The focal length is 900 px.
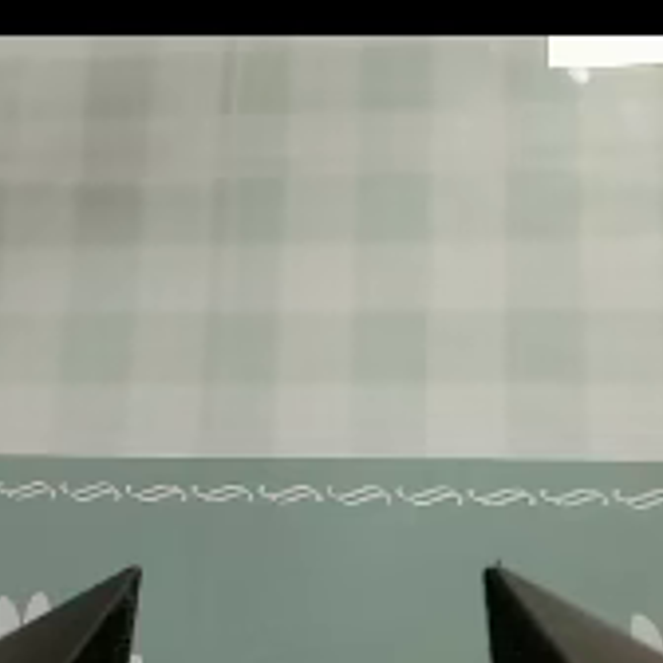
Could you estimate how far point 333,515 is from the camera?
1.532ft

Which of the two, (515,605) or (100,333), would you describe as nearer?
(515,605)

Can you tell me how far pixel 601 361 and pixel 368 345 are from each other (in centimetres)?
12.3

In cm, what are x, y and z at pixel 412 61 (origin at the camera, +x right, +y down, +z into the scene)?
(4.7, -15.7, 54.7)

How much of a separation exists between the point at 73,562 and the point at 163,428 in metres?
0.087

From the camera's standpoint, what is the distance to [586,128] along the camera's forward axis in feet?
1.724

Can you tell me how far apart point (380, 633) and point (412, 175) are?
25.4 centimetres

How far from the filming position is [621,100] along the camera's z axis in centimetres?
53.0

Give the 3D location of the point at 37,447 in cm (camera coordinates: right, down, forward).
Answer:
(-16.3, 6.4, 49.5)

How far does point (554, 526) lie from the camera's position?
0.455 meters

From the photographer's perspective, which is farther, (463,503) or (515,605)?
(463,503)

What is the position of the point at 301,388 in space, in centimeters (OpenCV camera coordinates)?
(-1.6, 3.1, 49.3)

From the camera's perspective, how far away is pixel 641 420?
1.542 feet

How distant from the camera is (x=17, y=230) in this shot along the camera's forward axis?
53.8 cm

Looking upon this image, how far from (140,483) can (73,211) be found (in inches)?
6.67

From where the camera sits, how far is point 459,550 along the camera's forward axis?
17.92 inches

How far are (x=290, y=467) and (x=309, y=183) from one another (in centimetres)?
16.6

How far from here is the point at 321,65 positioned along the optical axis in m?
0.551

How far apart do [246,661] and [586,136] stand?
1.120 feet

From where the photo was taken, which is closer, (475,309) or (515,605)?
(515,605)

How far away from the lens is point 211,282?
0.517m
